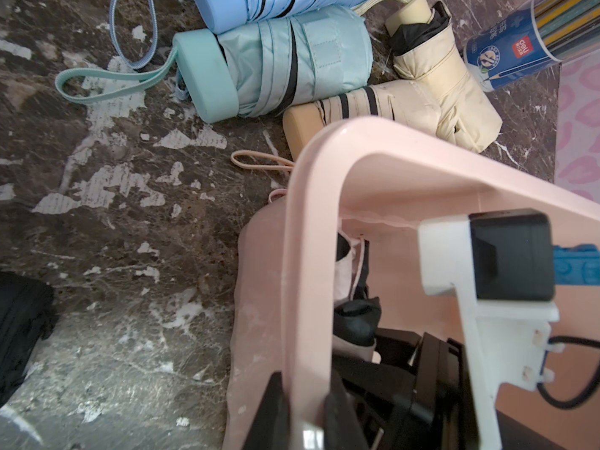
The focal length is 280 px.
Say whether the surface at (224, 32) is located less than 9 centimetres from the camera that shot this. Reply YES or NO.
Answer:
NO.
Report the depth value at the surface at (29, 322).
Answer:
14.1 centimetres.
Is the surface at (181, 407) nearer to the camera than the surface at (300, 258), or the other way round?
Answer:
The surface at (300, 258).
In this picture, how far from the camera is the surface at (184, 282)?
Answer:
19.7 centimetres.
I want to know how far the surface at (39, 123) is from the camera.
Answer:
16.5 centimetres.
